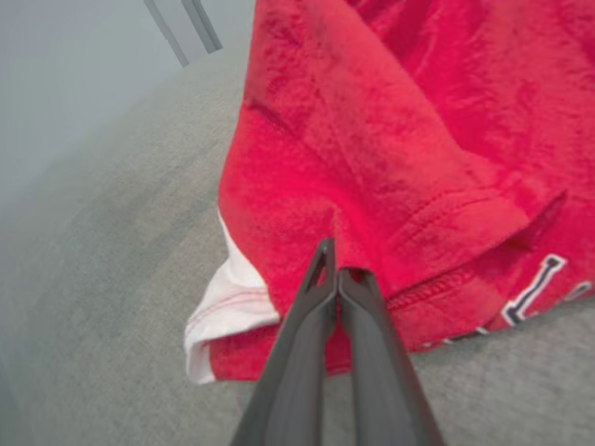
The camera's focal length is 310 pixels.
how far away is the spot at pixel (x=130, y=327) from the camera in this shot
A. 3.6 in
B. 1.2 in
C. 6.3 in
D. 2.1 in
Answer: C
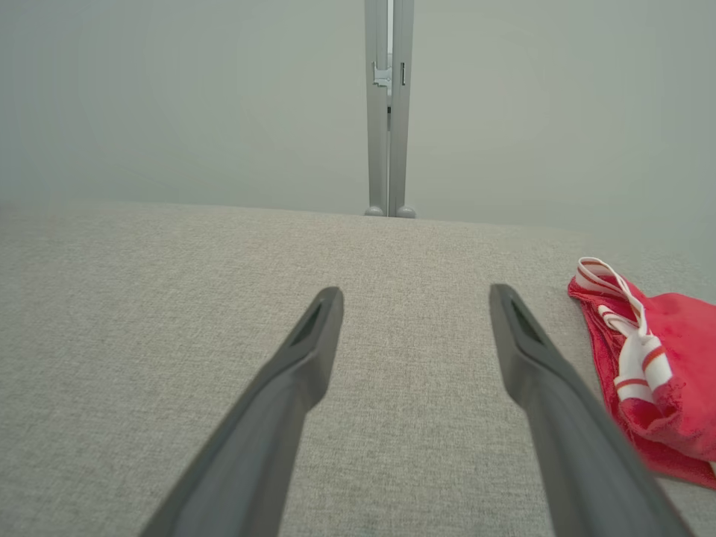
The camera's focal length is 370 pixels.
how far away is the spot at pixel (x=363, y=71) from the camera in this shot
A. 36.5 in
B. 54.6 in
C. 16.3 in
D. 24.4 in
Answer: D
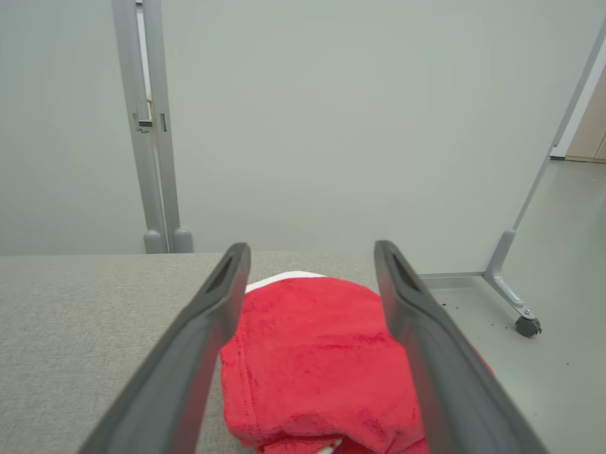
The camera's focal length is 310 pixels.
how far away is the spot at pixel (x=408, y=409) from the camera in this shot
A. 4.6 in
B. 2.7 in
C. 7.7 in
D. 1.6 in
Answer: C
